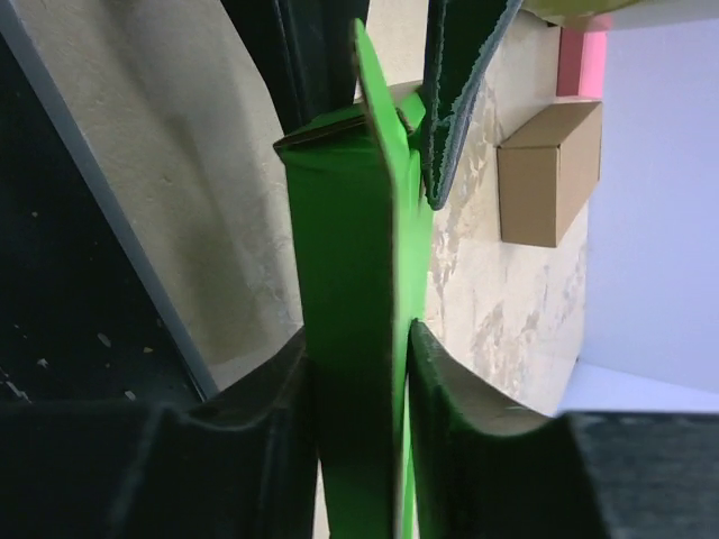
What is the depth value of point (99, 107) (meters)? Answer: 0.132 meters
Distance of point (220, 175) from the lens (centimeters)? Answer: 16.9 centimeters
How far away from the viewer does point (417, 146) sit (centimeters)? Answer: 9.4 centimeters
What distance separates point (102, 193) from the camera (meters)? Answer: 0.136 meters
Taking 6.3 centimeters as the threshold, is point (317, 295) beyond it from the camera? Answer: yes
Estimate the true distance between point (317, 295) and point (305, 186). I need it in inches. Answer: 1.0 inches
